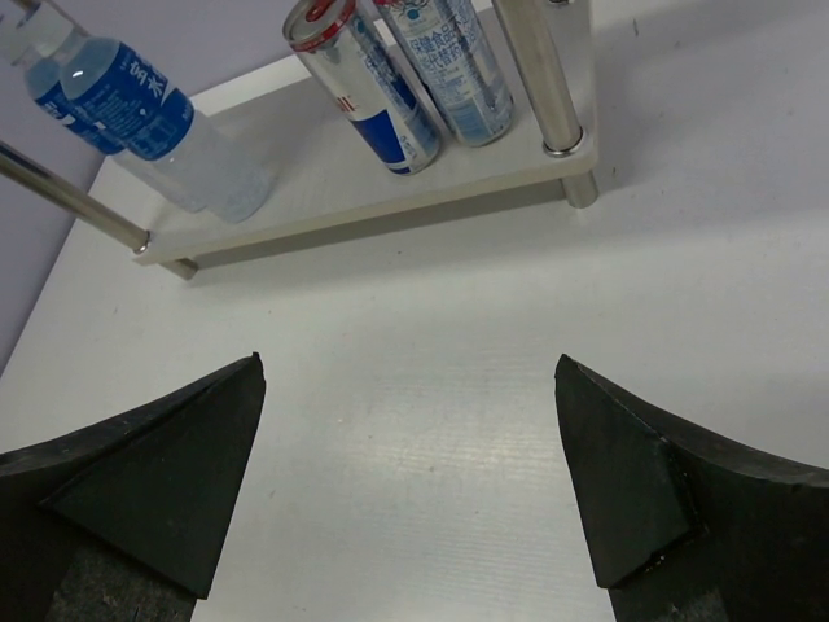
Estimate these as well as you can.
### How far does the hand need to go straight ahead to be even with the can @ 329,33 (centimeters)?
About 24 cm, forward only.

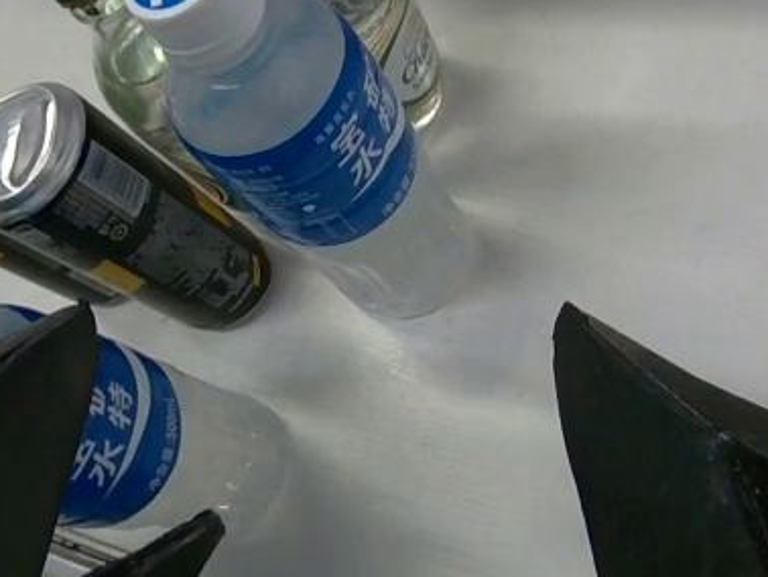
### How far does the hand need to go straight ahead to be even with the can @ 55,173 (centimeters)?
About 10 cm, forward only.

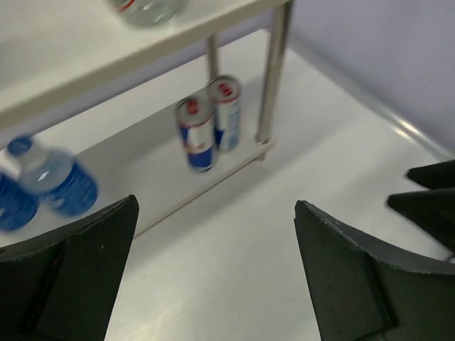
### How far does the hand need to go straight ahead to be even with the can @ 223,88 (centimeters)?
About 27 cm, forward only.

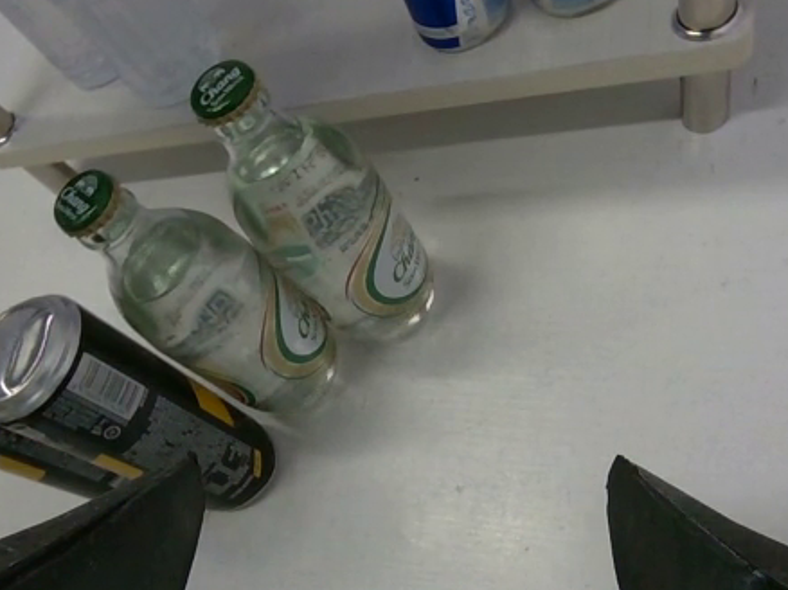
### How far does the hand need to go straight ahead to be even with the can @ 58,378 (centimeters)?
About 9 cm, forward only.

